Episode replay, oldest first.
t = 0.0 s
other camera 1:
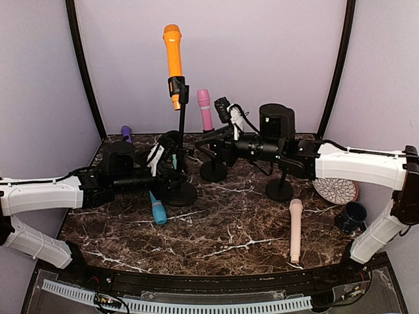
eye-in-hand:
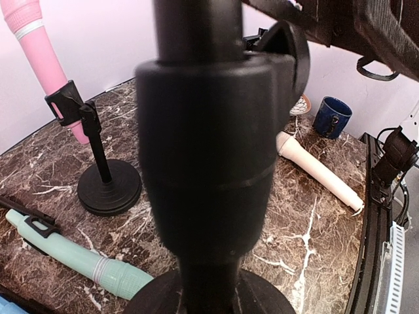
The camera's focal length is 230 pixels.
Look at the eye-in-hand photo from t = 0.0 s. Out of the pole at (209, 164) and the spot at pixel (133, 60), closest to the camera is the pole at (209, 164).
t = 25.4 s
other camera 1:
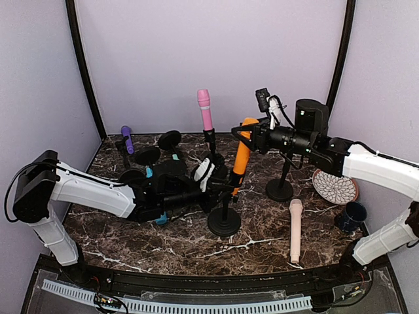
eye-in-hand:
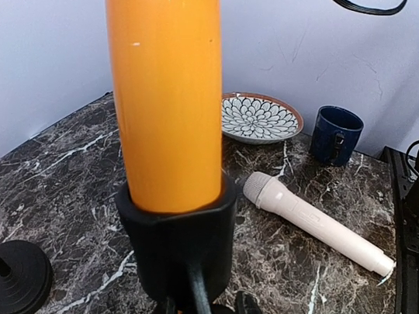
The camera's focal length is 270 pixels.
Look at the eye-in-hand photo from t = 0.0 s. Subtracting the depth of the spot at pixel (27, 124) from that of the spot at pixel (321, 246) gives -105 mm.
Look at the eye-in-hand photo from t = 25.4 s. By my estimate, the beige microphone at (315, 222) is 315 mm from the camera.
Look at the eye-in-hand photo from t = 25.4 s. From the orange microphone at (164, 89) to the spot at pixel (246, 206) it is 325 mm.
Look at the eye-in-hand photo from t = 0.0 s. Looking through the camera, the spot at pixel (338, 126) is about 505 mm away.
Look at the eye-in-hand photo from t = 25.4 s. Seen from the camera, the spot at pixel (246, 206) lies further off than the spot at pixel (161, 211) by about 293 mm.
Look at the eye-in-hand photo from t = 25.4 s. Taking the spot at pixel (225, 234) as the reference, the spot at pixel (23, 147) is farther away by 373 mm.
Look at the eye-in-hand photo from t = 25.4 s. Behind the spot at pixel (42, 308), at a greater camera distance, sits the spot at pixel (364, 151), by 360 mm.
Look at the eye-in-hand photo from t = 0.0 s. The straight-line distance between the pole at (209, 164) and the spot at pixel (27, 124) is 585 mm.
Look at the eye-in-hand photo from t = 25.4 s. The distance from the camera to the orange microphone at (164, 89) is 67 mm.
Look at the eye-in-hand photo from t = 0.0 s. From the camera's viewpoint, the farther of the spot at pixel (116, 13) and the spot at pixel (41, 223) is the spot at pixel (116, 13).
